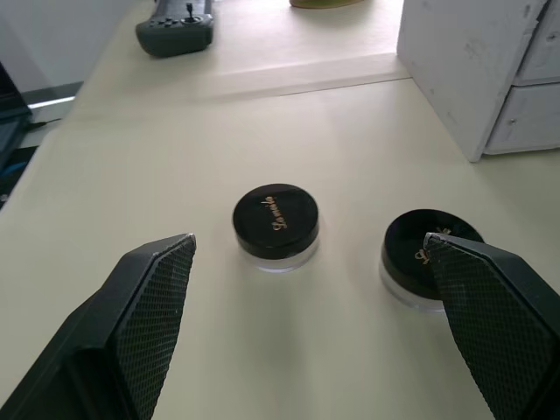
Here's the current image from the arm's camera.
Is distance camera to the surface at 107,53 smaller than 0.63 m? Yes
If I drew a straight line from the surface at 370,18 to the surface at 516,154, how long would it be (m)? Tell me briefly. ~0.291 m
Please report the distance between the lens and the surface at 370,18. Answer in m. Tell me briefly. Depth: 0.440 m.
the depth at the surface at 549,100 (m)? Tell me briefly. Estimated at 0.199 m.
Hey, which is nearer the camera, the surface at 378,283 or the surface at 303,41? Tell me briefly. It looks like the surface at 378,283 is nearer.
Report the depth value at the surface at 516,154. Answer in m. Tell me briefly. 0.241 m or so.
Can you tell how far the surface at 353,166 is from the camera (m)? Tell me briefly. It's about 0.257 m away.
